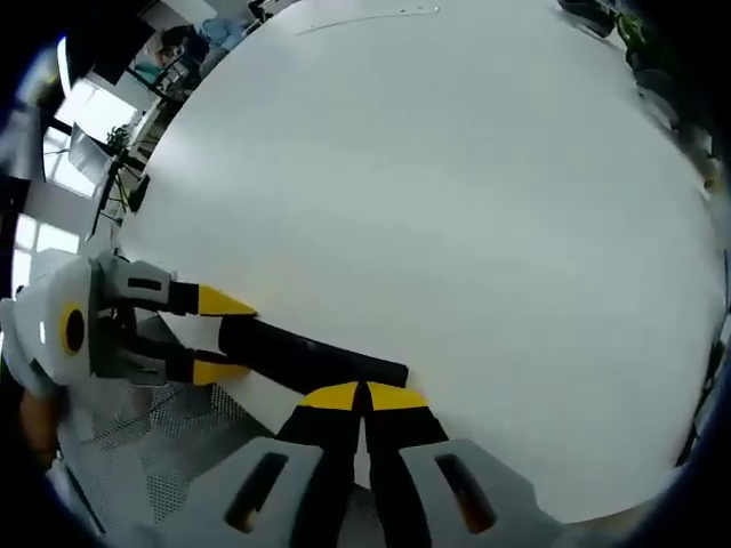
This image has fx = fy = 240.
the spot at pixel column 369, row 214 → the spot at pixel column 275, row 177 length (centimeters) = 10.3
camera-to-spot at pixel column 486, row 443 distance (centimeters) = 10.5
the spot at pixel column 428, row 268 distance from viewpoint (centimeters) = 13.8
farther-by the spot at pixel column 275, row 177 vs the spot at pixel column 392, row 106 (centimeters) = 2.6
lens-to-spot at pixel column 369, row 214 distance (centimeters) = 15.7
lens-to-spot at pixel column 499, row 93 distance (centimeters) = 13.9
